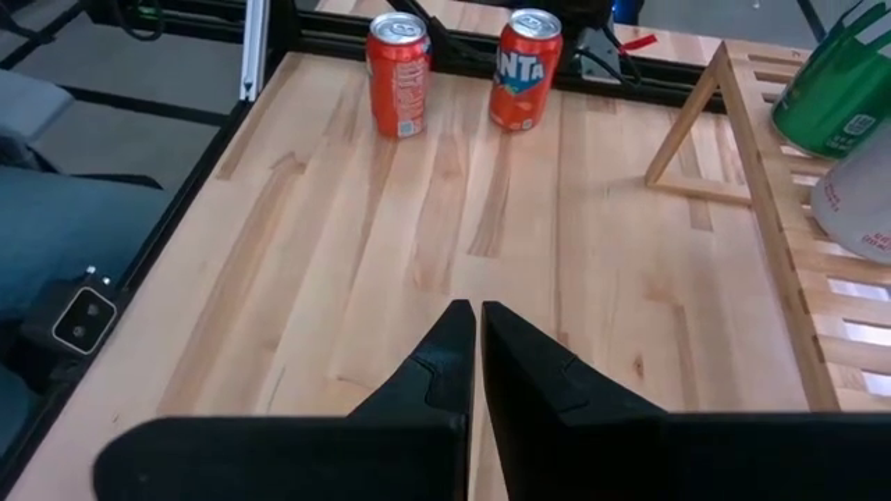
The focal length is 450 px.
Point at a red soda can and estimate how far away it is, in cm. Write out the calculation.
Pixel: (526, 57)
Endpoints: (497, 63), (552, 75)
Apparent span = √((552 − 497)² + (75 − 63)²) = 56 px
Real span ≈ 5.9 cm
Distance = focal length × real span / apparent span = 450 × 5.9 / 56 = 47.4 cm
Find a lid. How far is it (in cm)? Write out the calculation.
Pixel: (397, 27)
Endpoints: (371, 28), (425, 28)
Apparent span = 425 − 371 = 54 px
Real span ≈ 5.3 cm
Distance = focal length × real span / apparent span = 450 × 5.3 / 54 = 44.2 cm
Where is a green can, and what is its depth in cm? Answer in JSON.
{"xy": [833, 105], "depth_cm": 26.9}
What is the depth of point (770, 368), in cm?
39.1
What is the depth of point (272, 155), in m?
0.504
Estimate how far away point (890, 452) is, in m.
0.035
